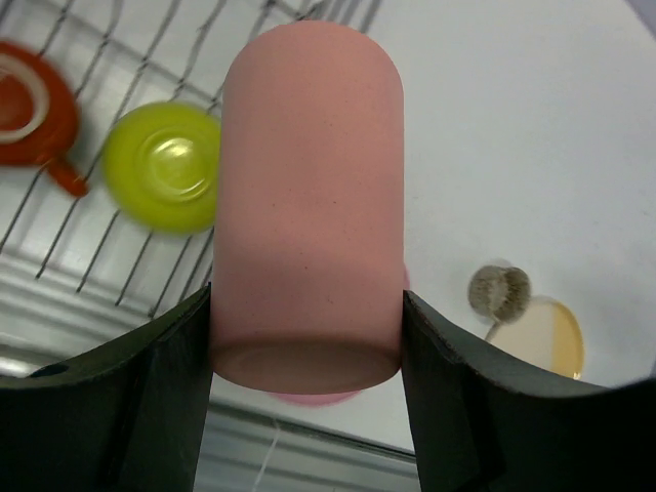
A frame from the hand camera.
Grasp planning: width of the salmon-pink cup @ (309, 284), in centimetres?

6

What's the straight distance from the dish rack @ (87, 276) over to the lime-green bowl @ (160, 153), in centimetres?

14

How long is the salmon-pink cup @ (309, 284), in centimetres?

12

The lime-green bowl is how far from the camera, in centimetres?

28

